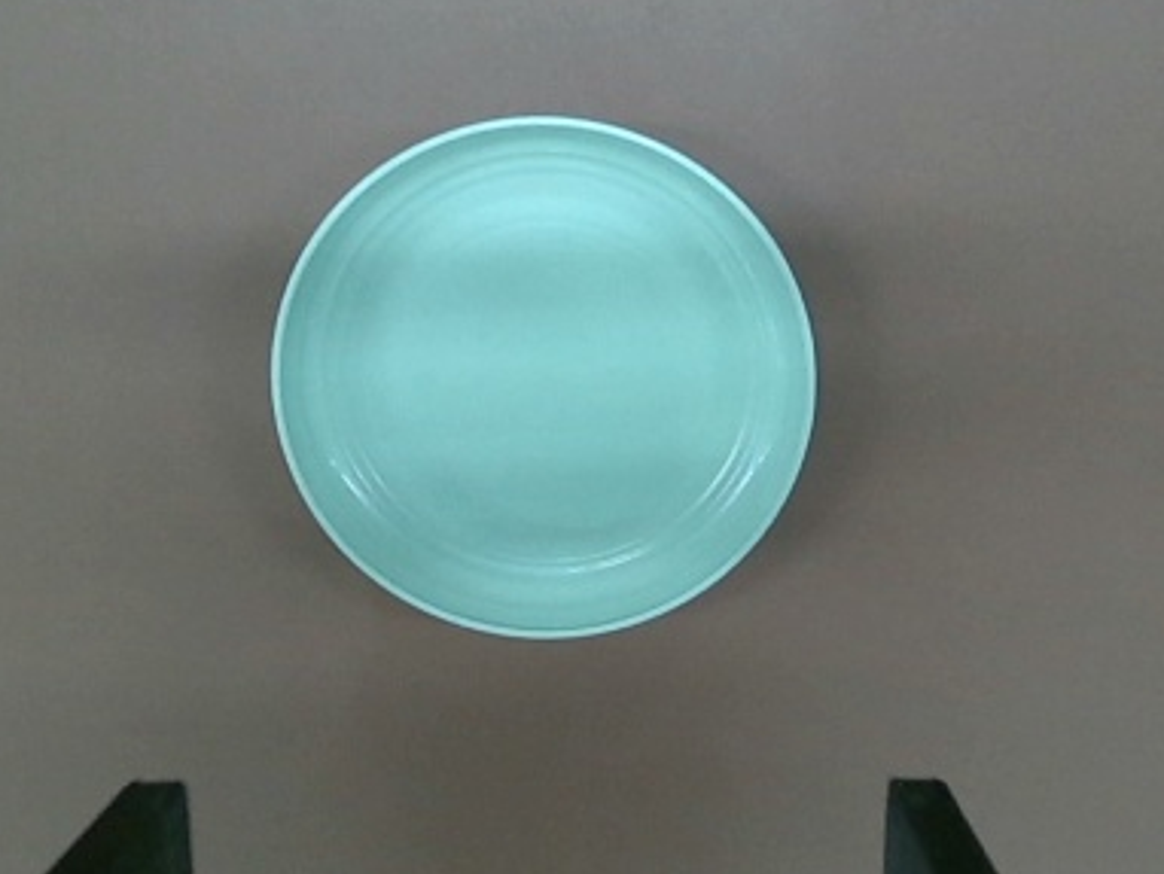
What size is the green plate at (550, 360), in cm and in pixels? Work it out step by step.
Actual span ≈ 19.7 cm
Opposite edges: (272, 377), (815, 377)
Span in pixels = 815 - 272 = 543 px
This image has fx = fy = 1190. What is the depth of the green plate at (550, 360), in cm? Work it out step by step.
Depth = focal length · actual span / span in pixels = 1190 · 19.7 / 543 = 43.2 cm
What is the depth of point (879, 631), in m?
0.49
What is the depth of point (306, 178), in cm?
43.4
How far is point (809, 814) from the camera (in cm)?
50.7
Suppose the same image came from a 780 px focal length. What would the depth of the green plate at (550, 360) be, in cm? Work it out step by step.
Depth = focal length · actual span / span in pixels = 780 · 19.7 / 543 = 28.3 cm
